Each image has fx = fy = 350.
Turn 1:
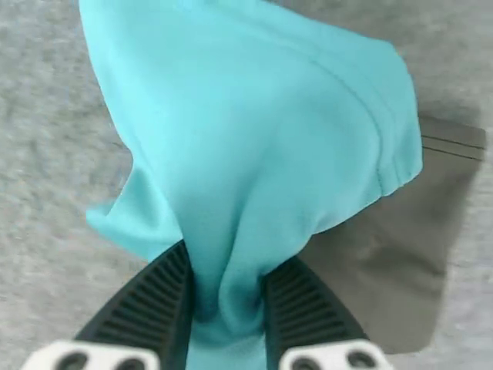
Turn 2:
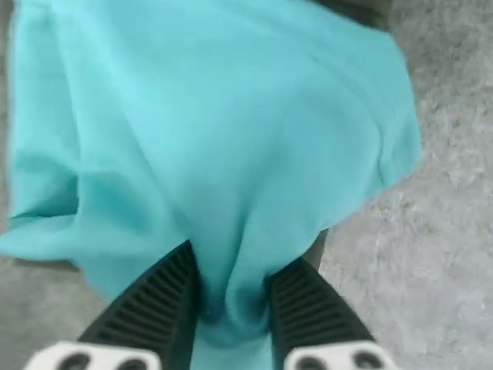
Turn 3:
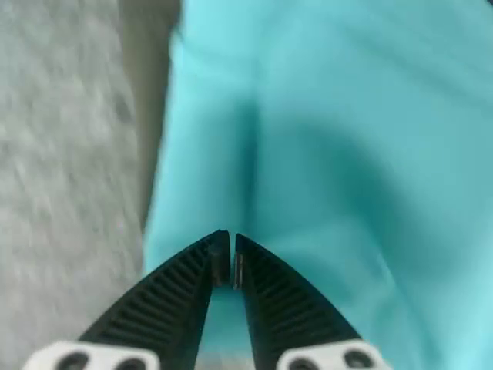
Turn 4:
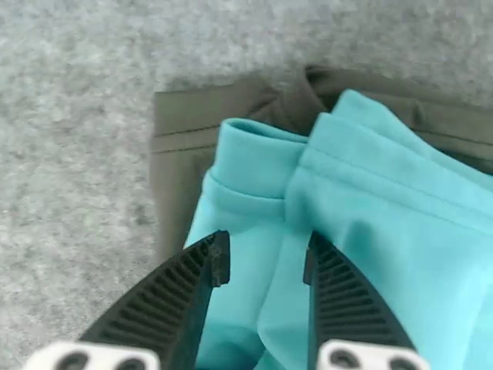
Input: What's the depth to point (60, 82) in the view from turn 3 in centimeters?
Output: Roughly 14.1 cm
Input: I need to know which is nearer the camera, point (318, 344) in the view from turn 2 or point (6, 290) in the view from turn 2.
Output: Point (318, 344) in the view from turn 2
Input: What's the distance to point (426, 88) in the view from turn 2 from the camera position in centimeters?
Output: Roughly 17.8 cm
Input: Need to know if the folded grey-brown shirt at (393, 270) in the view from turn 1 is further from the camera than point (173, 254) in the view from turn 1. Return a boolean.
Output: True
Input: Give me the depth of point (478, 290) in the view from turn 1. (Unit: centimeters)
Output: Roughly 26.4 cm
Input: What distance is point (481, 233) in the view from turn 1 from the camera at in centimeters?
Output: Roughly 25.3 cm
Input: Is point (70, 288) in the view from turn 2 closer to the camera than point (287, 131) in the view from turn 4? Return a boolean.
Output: False
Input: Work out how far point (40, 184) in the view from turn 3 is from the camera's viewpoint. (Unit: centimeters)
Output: Roughly 16.3 cm
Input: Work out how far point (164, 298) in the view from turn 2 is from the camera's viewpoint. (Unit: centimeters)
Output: Roughly 9.3 cm
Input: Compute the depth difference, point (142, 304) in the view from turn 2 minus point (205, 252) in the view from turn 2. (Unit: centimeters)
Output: Roughly -3.3 cm
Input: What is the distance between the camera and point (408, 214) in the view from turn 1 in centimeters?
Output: Roughly 22.1 cm
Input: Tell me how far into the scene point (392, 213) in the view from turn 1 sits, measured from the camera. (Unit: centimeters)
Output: Roughly 22.1 cm
